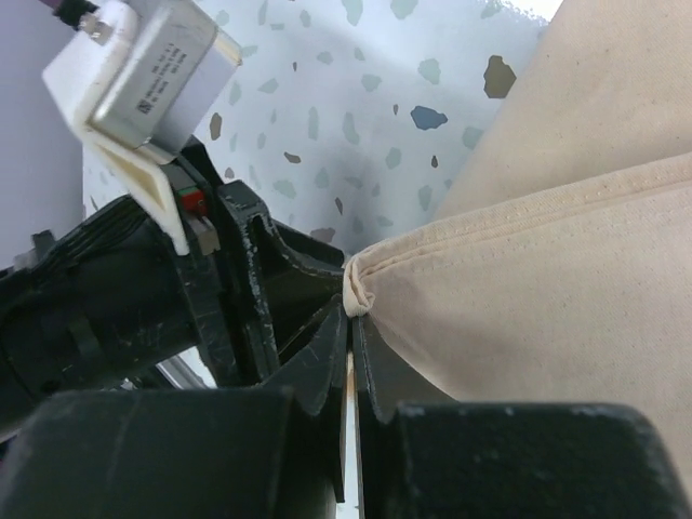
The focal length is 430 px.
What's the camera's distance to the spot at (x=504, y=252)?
~162 millimeters
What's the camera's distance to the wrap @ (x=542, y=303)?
~169 millimeters
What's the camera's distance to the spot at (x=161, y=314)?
~157 millimeters
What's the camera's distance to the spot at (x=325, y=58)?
~235 millimeters
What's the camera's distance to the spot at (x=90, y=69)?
~109 millimeters
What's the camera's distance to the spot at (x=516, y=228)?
~159 millimeters
